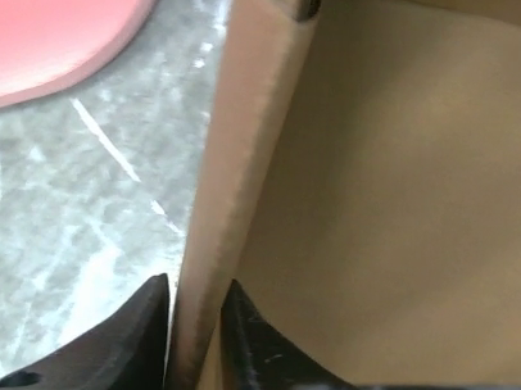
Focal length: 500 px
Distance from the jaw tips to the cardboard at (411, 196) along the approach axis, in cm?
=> 3 cm
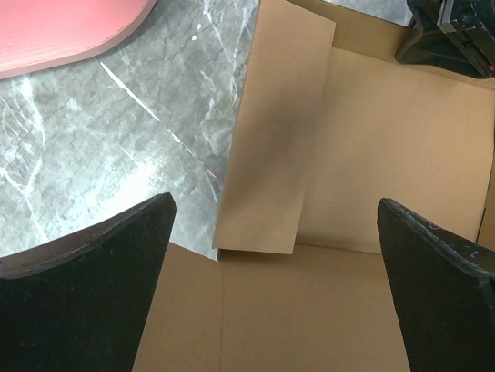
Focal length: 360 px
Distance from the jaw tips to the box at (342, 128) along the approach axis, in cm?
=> 15 cm
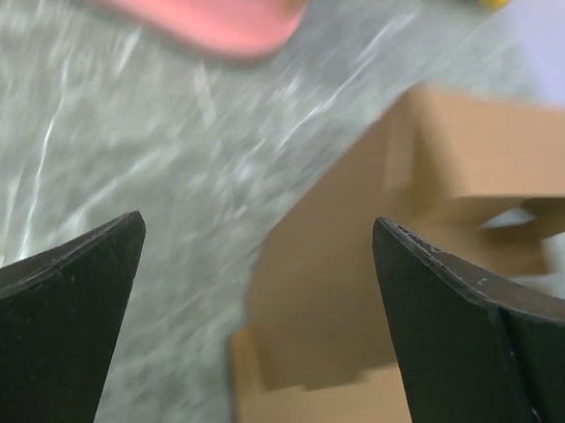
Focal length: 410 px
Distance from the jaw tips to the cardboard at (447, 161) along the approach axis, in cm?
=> 3 cm
